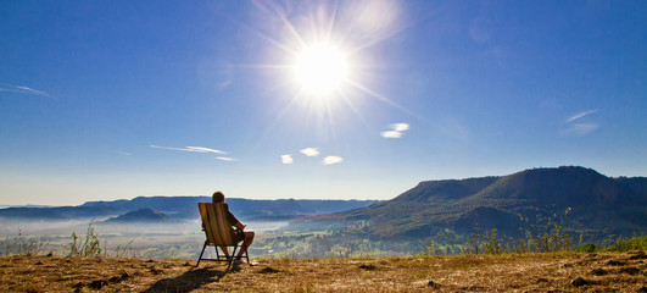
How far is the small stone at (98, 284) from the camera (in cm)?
475.8
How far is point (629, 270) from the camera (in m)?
4.191
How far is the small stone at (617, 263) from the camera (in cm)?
476.6
